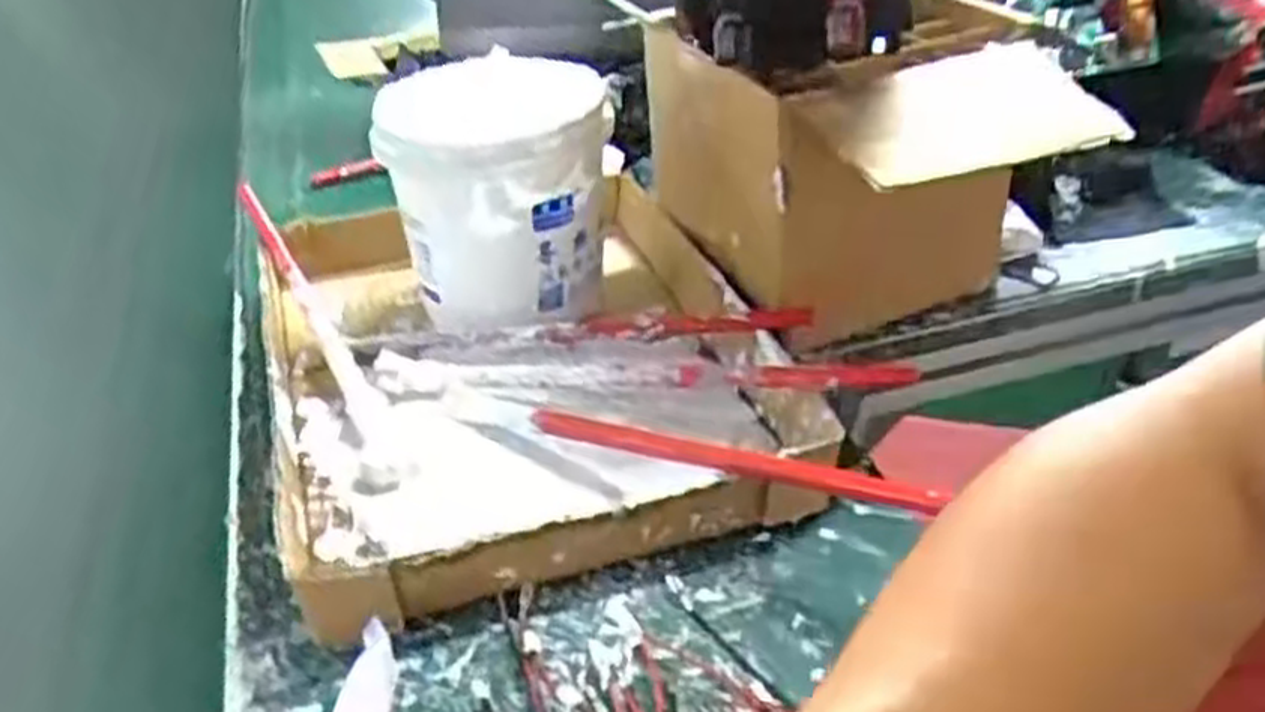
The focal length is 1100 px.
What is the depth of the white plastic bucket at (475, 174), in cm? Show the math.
Edges: (496, 48), (496, 329)
Real size ~ 15.3 cm
Apparent size = 329 - 48 = 281 px
Distance = focal length * real size / apparent size = 1100 * 15.3 / 281 = 59.9 cm
